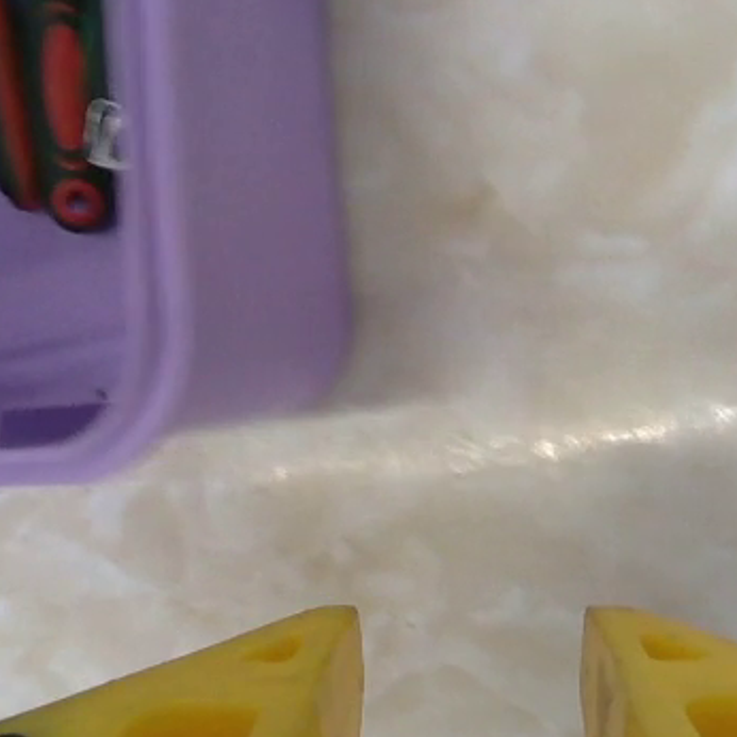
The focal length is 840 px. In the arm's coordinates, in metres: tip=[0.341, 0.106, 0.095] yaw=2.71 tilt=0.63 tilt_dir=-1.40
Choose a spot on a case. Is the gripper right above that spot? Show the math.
Case: pixel (243, 239)
Going straight down, the gripper lands at: (628, 524)
Error right in the image ≈ -0.056 m
Error up in the image ≈ 0.055 m
Image right, in the arm's axes = (cos(yaw), sin(yaw)) = (cos(2.71), sin(2.71)) = (-0.908, 0.418)
Image up, in the arm's axes = (-sin(yaw), cos(yaw)) = (-0.418, -0.908)
Move = error right × image right + error up × image up = -0.056 × (-0.908, 0.418) + 0.055 × (-0.418, -0.908) = (0.028, -0.073) m
Target = tip + move = (0.341, 0.106) + (0.028, -0.073) = (0.369, 0.033) m
Distance to move = √(0.028² + (-0.073)²) = 0.078 m
Lined up (within 0.02 m)? 0.078 ≥ 0.02, so no
